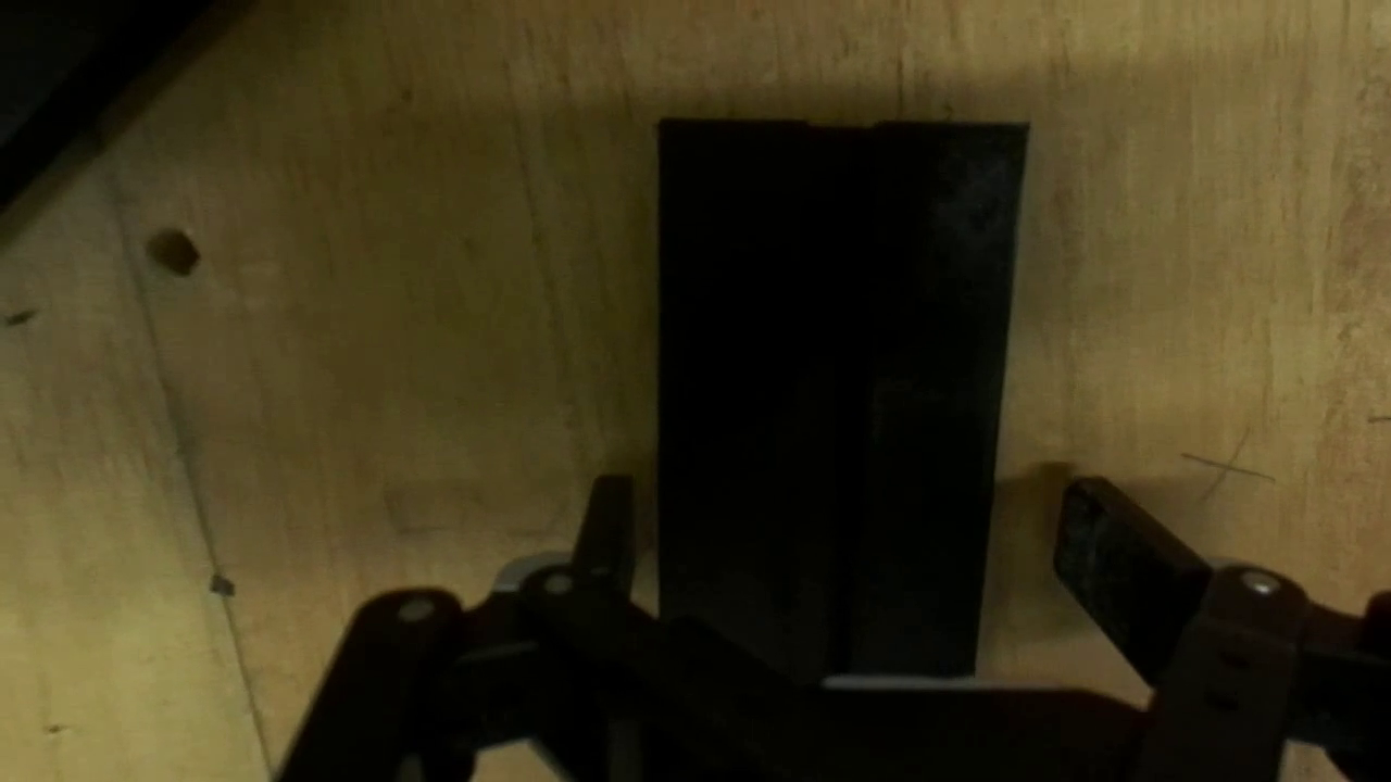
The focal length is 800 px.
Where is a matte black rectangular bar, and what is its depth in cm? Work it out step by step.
Location: (838, 226)
Edge pixels: (836, 673), (842, 128)
Size in the image = √((842 − 836)² + (673 − 128)²) = 545 px
Physical size ≈ 10.7 cm
Distance = focal length × physical size ÷ size in the image = 800 × 10.7 ÷ 545 = 15.7 cm
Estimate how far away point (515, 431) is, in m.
0.162
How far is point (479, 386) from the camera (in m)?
0.160
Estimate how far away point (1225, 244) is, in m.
0.153
